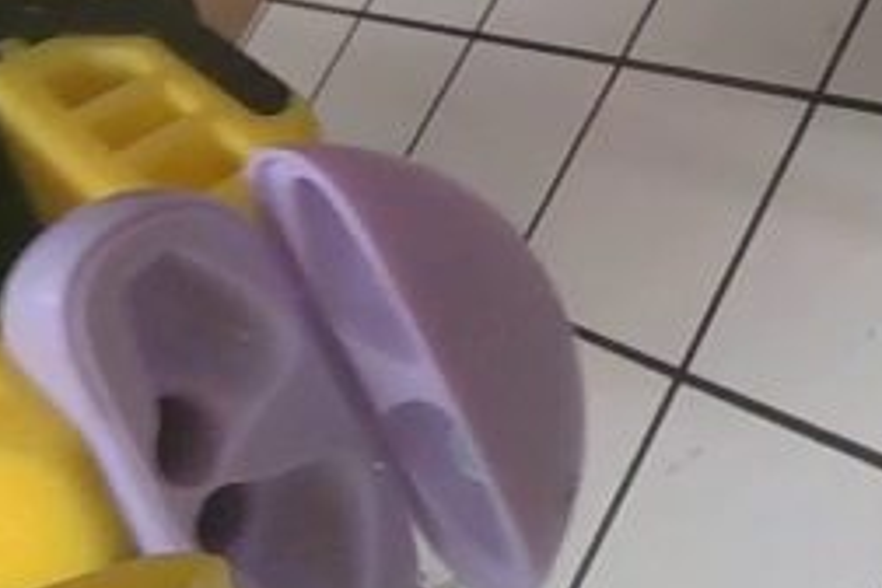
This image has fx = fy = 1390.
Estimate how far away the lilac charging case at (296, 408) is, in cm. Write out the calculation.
True span ≈ 4.0 cm
Endpoints: (132, 521), (525, 253)
Span in pixels = √((525 - 132)² + (521 - 253)²) = 476 px
Depth = focal length · true span / span in pixels = 1390 · 4.0 / 476 = 11.7 cm
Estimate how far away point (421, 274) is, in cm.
11.7
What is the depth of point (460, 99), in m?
0.589
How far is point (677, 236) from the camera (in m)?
0.461
